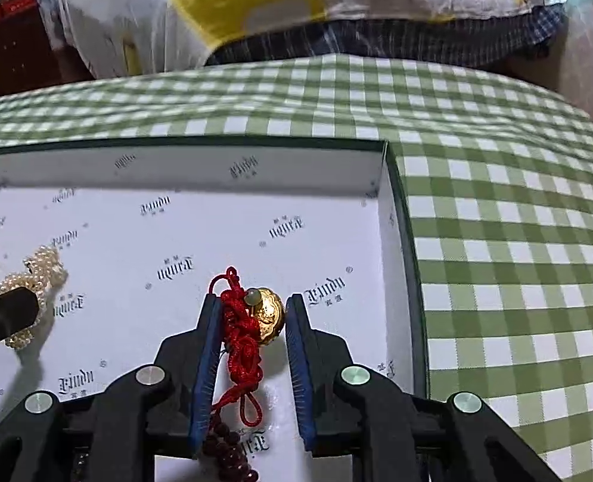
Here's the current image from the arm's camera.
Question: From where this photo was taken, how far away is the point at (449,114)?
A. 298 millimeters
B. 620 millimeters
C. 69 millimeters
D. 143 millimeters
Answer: A

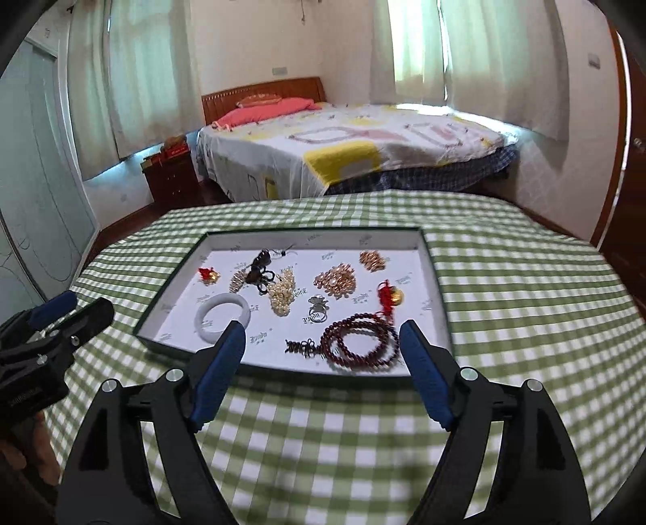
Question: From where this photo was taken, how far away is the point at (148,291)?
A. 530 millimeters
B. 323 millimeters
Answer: B

